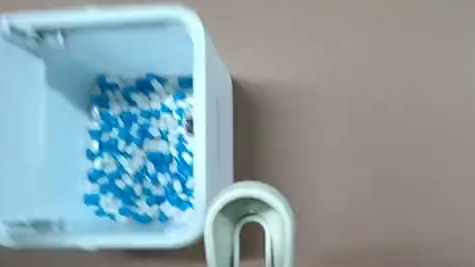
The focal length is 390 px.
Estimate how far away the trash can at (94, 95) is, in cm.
24.6
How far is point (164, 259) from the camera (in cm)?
35.7
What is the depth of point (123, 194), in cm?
35.2
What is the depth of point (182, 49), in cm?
28.7
